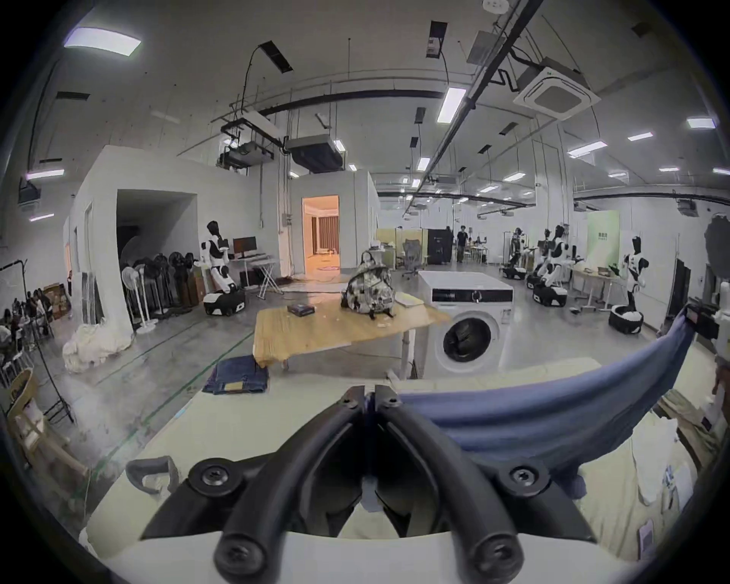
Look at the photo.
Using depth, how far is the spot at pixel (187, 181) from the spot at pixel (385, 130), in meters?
About 6.440 m apart.
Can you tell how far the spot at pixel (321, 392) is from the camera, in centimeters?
It's roughly 78.2 cm from the lens.
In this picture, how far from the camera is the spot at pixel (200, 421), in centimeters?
Close to 52.2 cm.
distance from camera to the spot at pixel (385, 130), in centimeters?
About 628.7 cm.
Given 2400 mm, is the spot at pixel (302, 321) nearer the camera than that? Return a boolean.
True
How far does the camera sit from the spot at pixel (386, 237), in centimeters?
Somewhere near 745.7 cm.
